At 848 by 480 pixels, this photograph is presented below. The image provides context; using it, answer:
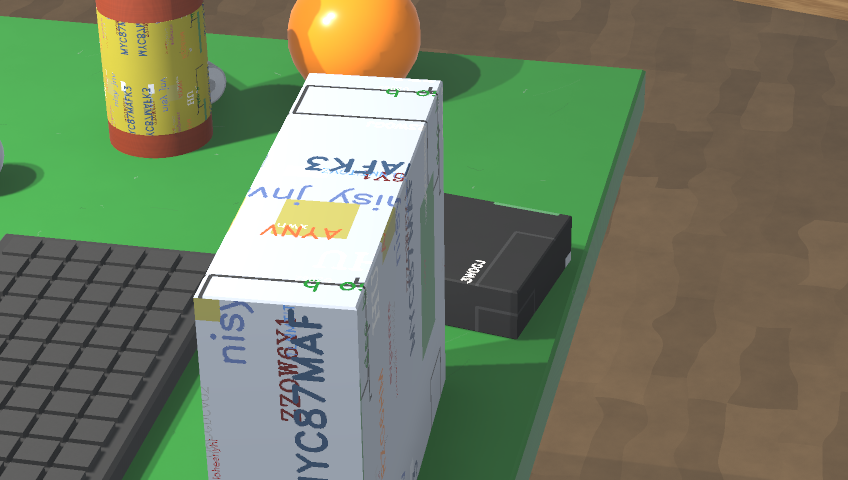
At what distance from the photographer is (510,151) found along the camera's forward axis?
1154 mm

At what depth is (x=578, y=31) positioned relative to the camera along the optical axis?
3443 mm

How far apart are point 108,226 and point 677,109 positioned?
2.174 meters

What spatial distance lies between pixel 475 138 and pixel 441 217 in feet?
0.926

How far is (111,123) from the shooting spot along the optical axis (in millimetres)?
1157

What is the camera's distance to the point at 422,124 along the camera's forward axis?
0.828 m

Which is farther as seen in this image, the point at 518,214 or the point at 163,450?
the point at 518,214

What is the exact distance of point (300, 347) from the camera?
0.712 m

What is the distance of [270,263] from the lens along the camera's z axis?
0.728 metres

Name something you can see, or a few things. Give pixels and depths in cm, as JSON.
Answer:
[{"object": "box", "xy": [331, 292], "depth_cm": 70.9}]

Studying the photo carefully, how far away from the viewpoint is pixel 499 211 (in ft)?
3.387

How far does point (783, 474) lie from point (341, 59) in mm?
1289

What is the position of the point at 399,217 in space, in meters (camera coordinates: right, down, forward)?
(-0.010, -0.009, 0.777)

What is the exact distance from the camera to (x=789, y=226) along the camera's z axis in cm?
282.7

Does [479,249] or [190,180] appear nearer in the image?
[479,249]

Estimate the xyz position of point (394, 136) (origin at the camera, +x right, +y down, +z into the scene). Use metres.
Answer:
(-0.012, -0.043, 0.818)

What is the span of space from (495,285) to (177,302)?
6.24 inches

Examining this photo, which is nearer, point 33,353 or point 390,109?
point 390,109
